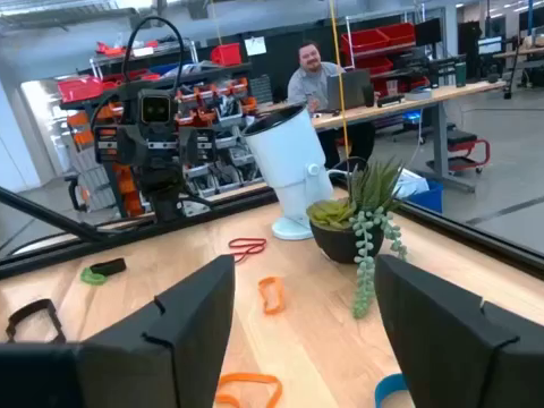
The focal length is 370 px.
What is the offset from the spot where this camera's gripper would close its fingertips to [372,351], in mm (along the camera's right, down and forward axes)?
(79, 112, 215)

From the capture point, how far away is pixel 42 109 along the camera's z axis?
4857 mm

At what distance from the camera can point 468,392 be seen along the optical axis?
65 millimetres

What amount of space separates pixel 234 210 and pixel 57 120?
5.170m

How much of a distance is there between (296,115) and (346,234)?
7.47 inches

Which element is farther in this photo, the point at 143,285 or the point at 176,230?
the point at 176,230

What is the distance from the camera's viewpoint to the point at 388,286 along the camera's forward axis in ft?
0.316

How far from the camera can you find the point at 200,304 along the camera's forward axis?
7.2 cm

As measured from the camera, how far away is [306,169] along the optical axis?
54.5 centimetres

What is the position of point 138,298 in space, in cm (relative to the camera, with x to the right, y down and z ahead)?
(-18.3, 13.0, 49.9)

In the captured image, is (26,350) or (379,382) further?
(379,382)

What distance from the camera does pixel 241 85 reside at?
2256 millimetres

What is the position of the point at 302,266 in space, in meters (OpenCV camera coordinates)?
(0.040, 0.085, 0.497)

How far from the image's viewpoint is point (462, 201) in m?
2.668

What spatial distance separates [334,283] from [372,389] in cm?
16.3

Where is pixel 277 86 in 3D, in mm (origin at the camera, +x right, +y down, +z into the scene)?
(63, -1517, 4757)

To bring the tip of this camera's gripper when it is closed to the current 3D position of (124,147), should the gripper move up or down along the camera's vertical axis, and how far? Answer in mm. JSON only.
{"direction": "up", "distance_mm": 101}

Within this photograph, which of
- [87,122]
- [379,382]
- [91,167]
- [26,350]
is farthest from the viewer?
[91,167]

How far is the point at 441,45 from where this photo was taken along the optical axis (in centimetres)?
476.2

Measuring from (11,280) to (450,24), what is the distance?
5456 mm

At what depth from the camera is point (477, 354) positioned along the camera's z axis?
0.062 m

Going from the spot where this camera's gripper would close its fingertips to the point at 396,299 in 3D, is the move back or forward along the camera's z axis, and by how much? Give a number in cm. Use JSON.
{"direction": "back", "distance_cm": 1.7}

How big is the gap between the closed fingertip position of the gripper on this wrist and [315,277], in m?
0.366

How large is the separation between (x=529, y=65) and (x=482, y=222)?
4.211 metres

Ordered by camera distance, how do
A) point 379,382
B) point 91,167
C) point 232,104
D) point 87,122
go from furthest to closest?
point 91,167 → point 87,122 → point 232,104 → point 379,382

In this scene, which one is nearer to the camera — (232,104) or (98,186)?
(232,104)

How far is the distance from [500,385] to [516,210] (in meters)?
2.781
